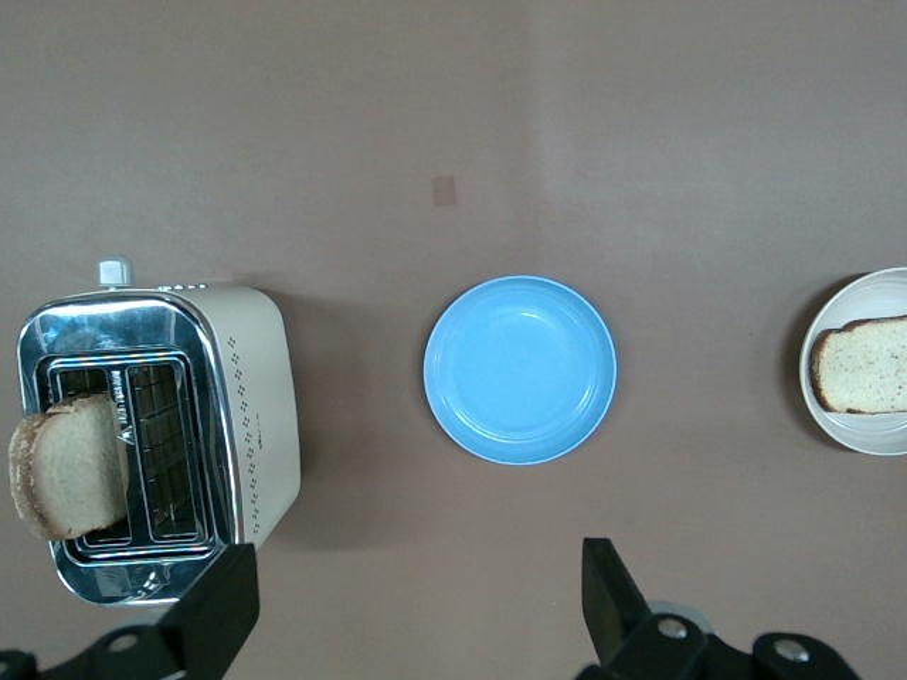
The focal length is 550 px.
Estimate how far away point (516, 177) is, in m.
0.563
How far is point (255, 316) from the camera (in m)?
0.500
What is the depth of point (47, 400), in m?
0.410
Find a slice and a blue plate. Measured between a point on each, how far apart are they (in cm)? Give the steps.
Slice: at (860, 366), depth ≈ 56.9 cm
Blue plate: at (520, 370), depth ≈ 58.4 cm
Gap across the image ≈ 35.5 cm
Depth gap = 58.4 − 56.9 = 1.5 cm
Total distance = √(gap across the image² + depth gap²) = √(35.5² + 1.5²) = 35.5 cm
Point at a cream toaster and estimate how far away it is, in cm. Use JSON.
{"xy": [250, 411], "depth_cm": 45.6}
